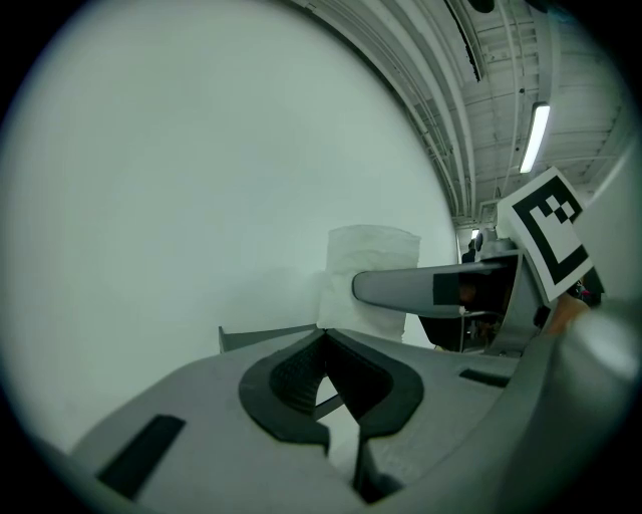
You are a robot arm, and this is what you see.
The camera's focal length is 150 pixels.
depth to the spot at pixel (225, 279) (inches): 5.9
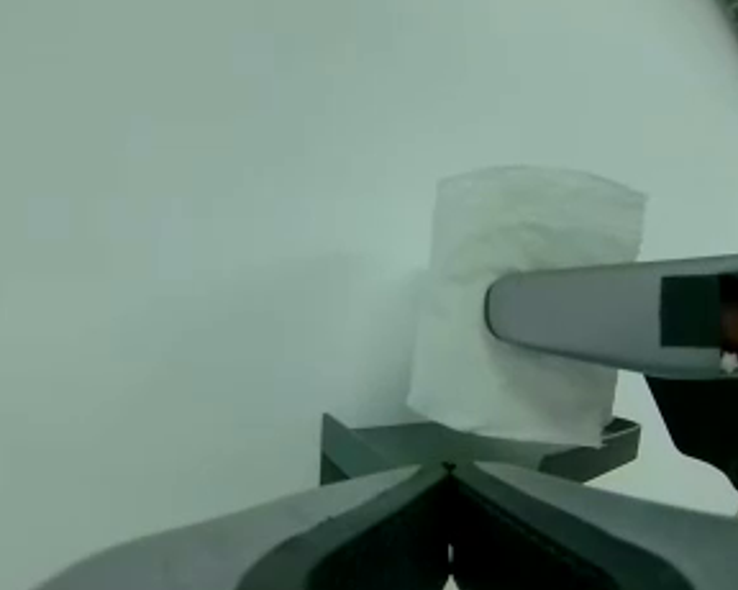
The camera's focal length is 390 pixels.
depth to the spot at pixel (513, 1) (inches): 11.3
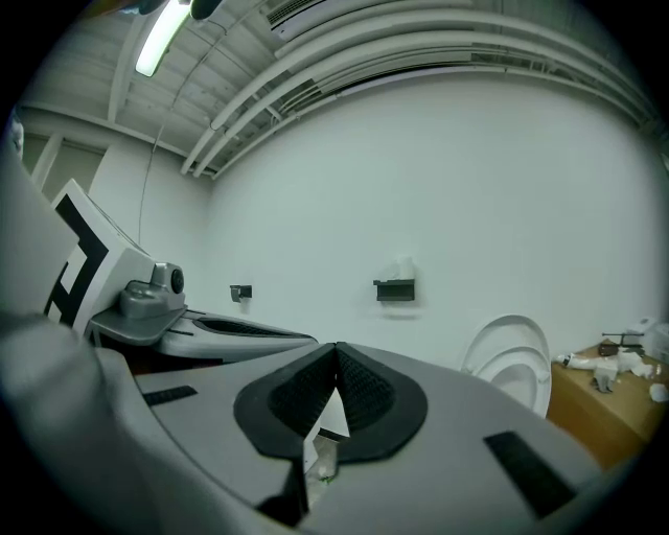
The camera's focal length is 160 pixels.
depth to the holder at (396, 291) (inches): 27.6
